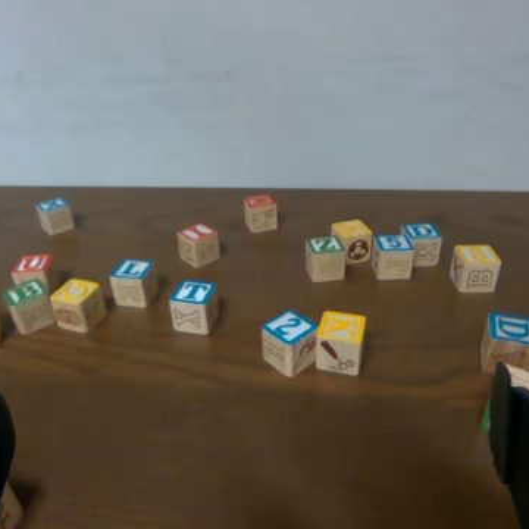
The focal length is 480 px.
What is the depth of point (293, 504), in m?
0.26
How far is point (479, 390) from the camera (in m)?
0.32
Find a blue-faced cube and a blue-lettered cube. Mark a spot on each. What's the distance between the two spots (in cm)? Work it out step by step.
Blue-faced cube: at (423, 234), depth ≈ 43.9 cm
Blue-lettered cube: at (512, 331), depth ≈ 32.0 cm
Difference in the image plane ≈ 7.4 cm
Depth difference = 43.9 − 32.0 = 11.9 cm
Straight-line distance = √(difference in the image plane² + depth difference²) = √(7.4² + 11.9²) = 14.0 cm
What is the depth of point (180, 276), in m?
0.46
